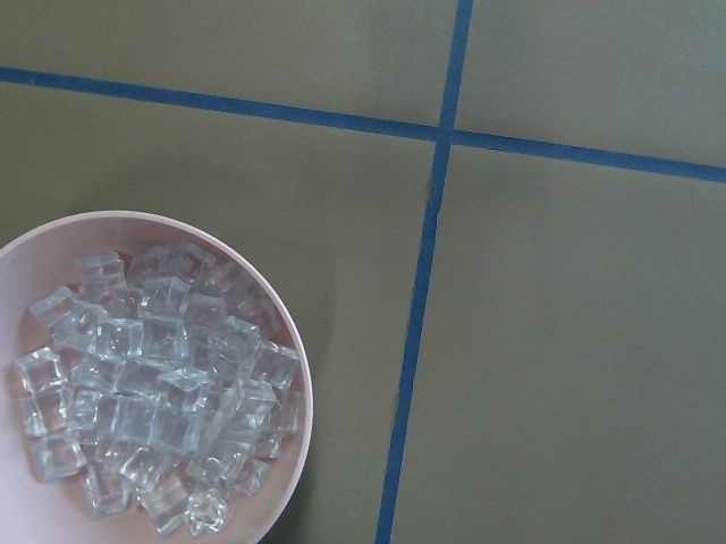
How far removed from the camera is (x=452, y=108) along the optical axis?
360 mm

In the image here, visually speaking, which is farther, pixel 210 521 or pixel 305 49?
pixel 305 49

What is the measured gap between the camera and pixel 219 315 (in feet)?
1.01

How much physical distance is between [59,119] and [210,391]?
0.731 feet

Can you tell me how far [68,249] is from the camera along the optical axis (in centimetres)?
30.1

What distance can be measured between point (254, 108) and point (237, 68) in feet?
0.10

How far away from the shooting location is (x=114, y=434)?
30.9cm

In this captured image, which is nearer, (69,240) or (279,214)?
(69,240)

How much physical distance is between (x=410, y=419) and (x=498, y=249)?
0.13 metres

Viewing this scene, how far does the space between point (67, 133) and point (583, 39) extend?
363 millimetres

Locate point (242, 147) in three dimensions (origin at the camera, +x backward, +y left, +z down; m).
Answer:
(-0.363, 0.085, -0.085)

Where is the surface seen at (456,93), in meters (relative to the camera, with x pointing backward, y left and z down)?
(-0.360, -0.063, -0.121)

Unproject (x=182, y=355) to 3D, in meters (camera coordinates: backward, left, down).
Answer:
(-0.310, 0.108, 0.050)

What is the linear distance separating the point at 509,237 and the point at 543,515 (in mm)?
193

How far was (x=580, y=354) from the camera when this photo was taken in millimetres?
360

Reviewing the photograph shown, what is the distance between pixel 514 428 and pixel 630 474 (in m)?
0.09

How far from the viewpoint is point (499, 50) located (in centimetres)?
35.9

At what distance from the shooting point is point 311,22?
362 mm

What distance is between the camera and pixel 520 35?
35.8cm

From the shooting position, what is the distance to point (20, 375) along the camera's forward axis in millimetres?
320
